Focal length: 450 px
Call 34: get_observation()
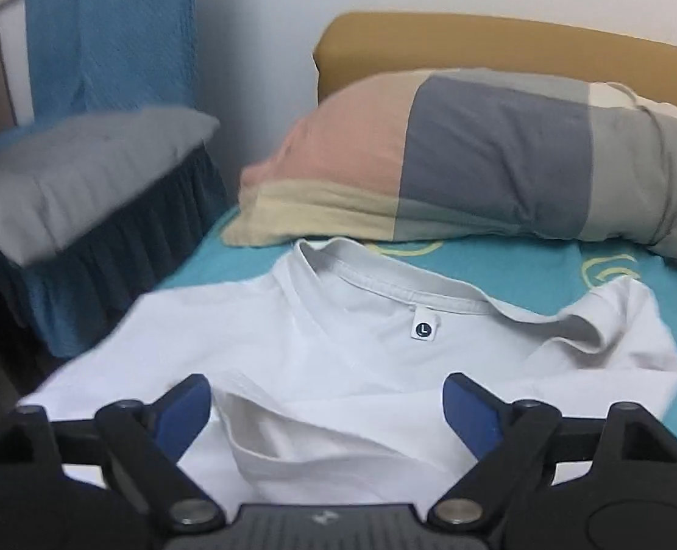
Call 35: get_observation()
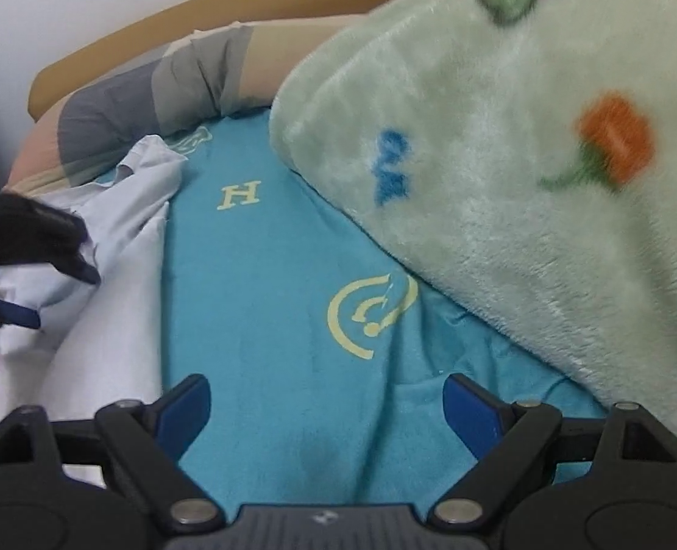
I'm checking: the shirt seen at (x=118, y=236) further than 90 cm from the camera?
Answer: Nope
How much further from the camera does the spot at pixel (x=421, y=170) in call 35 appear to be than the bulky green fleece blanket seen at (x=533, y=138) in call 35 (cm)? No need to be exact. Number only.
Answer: 7
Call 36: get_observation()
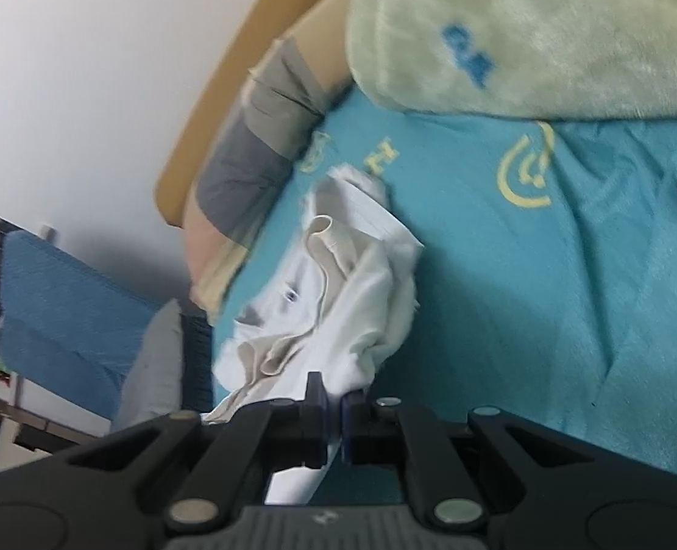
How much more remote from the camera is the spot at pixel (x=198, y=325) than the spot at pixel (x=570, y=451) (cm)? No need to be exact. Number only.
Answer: 106
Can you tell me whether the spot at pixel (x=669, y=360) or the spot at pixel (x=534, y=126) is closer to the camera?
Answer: spot at pixel (x=669, y=360)
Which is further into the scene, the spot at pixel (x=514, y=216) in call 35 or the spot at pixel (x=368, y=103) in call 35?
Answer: spot at pixel (x=368, y=103) in call 35
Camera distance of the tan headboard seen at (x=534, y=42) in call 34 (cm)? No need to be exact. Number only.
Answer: 56
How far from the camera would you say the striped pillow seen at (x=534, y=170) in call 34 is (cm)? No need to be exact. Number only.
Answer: 34
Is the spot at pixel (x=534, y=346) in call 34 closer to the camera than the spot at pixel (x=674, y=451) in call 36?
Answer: Nope
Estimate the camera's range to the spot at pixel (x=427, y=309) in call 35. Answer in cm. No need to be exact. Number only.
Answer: 28
